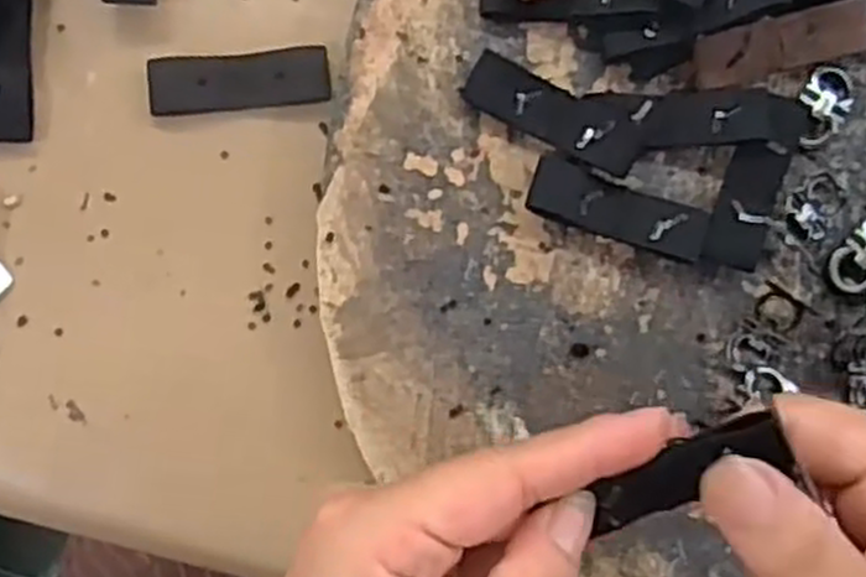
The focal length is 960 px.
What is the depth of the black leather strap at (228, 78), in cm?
34.4
